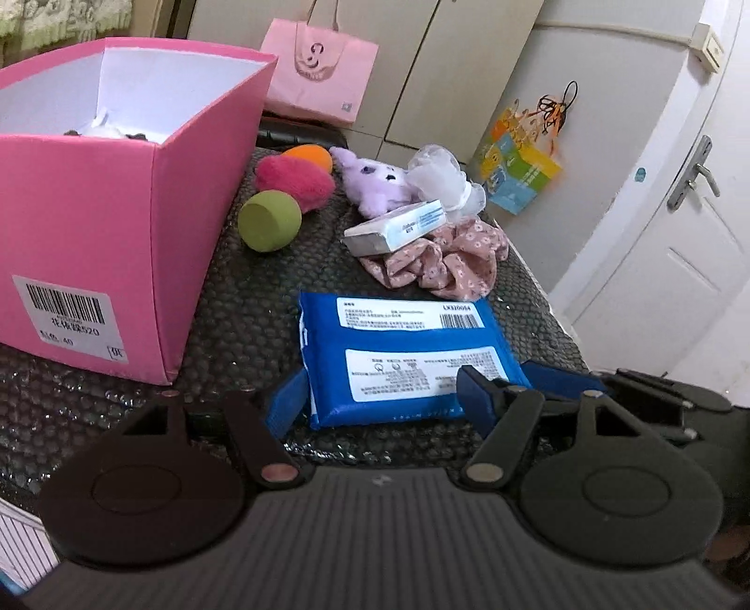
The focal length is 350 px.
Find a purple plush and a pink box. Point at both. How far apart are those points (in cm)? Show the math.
Purple plush: pixel (375, 185), depth ~ 29.8 cm
Pink box: pixel (93, 243), depth ~ 7.6 cm
Difference across the image ~ 11.3 cm
Depth difference = 29.8 - 7.6 = 22.2 cm
Total distance = sqrt(difference across the image**2 + depth difference**2) = sqrt(11.3**2 + 22.2**2) = 24.9 cm
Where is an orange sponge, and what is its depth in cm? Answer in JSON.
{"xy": [311, 157], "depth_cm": 29.1}
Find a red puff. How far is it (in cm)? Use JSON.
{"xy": [295, 180], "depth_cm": 25.3}
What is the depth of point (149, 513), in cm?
4.1
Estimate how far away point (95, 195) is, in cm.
6.7
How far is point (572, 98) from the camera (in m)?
0.748
